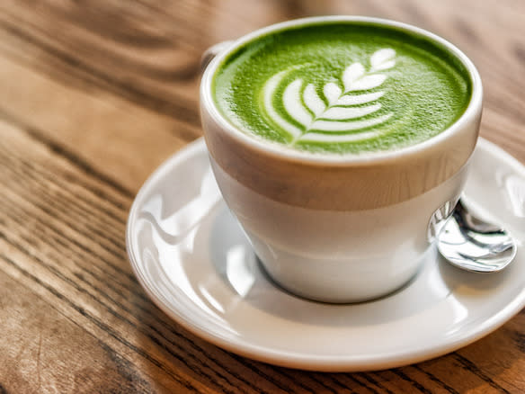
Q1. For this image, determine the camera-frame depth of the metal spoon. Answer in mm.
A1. 347 mm

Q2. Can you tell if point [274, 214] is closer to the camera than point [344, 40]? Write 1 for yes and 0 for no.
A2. 1

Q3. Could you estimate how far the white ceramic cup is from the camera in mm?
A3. 289 mm

